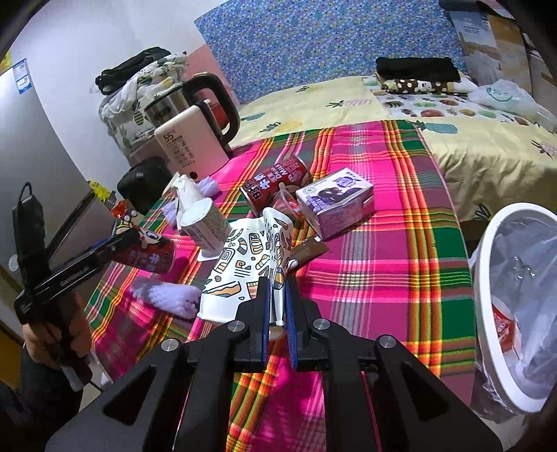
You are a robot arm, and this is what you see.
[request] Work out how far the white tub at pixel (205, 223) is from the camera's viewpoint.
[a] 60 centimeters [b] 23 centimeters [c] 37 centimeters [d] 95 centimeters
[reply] [b]
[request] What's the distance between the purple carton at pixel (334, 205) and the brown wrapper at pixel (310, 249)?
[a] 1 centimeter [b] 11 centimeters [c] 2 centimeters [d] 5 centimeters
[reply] [d]
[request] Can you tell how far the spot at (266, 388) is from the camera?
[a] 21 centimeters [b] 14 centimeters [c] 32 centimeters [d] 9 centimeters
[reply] [b]
